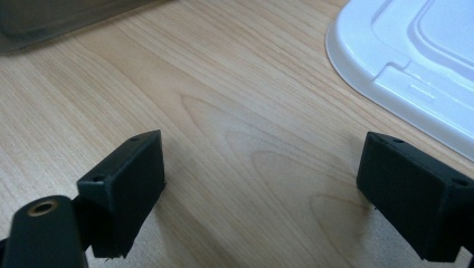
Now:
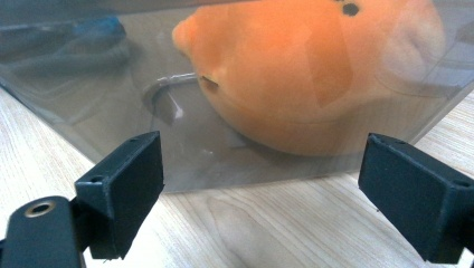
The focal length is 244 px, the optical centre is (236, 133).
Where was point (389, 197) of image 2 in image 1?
on the gripper
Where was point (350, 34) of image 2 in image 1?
out of view
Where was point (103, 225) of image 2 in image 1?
on the gripper
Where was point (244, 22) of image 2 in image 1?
out of view
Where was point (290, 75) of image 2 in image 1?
out of view
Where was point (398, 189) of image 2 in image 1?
on the gripper
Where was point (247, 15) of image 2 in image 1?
out of view
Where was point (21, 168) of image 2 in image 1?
out of view
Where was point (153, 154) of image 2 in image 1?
on the gripper
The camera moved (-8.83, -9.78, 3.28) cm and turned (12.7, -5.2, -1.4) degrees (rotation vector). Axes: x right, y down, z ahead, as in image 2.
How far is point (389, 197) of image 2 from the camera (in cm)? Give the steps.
Same point in image 1: it moves with the camera, so can't triangulate
Estimated depth ≈ 7.6 cm
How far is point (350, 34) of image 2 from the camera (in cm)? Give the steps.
Same point in image 1: out of view, so can't triangulate
Estimated depth ≈ 8.0 cm
